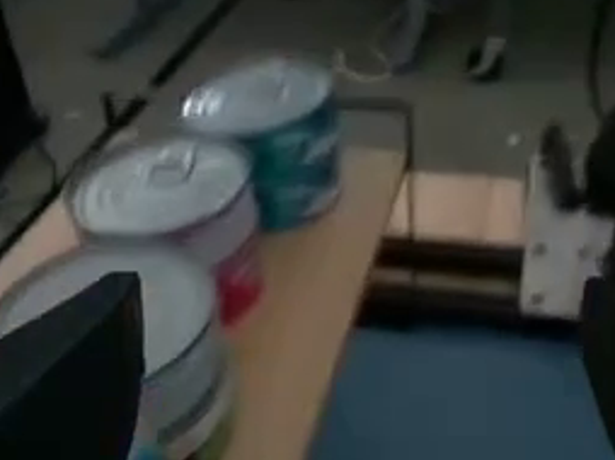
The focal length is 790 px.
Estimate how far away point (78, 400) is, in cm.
8.2
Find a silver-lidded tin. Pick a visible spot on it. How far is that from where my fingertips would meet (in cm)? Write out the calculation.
Where the fingertips would meet: pixel (370, 318), depth ≈ 11.0 cm
Silver-lidded tin: pixel (262, 105), depth ≈ 39.5 cm
Ahead = object depth - fingertip depth = 39.5 - 11.0 = 28.5 cm
Right of the fingertips ≈ -2.8 cm
Down from the fingertips ≈ -5.7 cm
Distance = √(ahead² + right² + down²) = √(28.5² + (-2.8)² + (-5.7)²) = 29.2 cm
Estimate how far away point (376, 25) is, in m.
3.049
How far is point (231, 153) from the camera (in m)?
0.363
